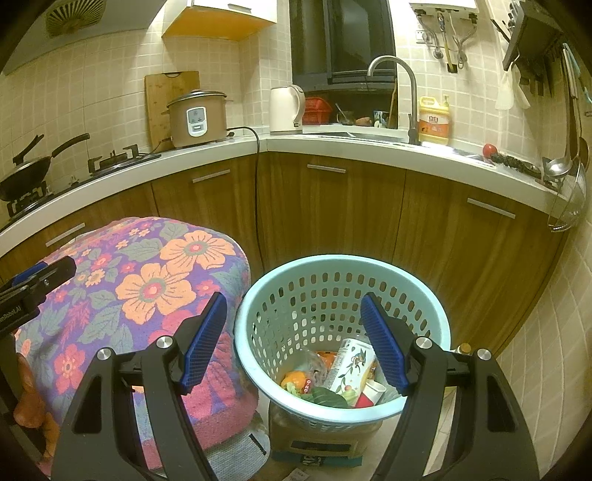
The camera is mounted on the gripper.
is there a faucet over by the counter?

yes, there's a tall curved faucet at the sink.

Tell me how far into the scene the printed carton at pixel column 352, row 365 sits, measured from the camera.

31.7 cm

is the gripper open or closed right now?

the gripper is open, with its two fingers spread apart.

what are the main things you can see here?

basket, floral fabric, cabinets, rice cooker, kettle, faucet, wok

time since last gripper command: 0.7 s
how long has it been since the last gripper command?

0.7 s

